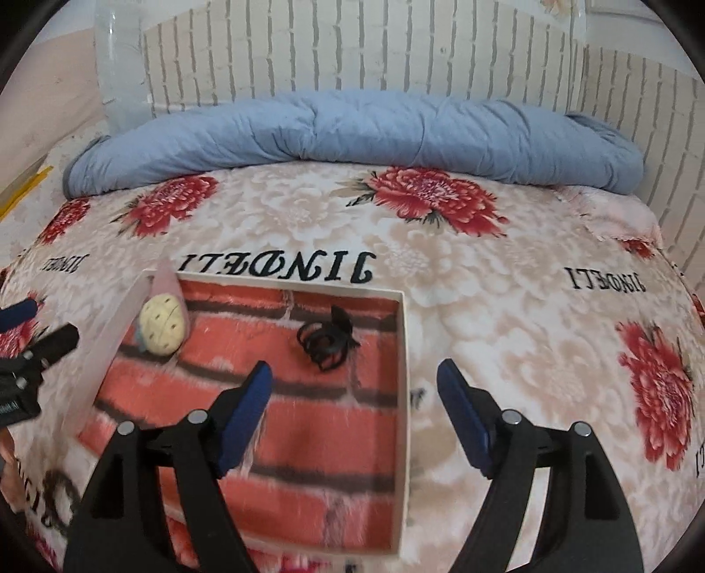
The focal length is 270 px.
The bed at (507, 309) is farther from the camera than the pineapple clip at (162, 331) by 6.8 cm.
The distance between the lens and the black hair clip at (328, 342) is 22.8 cm.
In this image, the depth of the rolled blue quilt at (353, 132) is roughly 53.2 cm.
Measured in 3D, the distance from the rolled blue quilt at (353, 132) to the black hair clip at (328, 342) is 49.6 cm.
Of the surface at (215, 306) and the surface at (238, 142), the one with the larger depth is the surface at (238, 142).
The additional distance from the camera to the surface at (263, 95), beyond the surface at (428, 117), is 25.6 cm.
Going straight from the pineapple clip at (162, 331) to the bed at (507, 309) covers 38.1 cm.
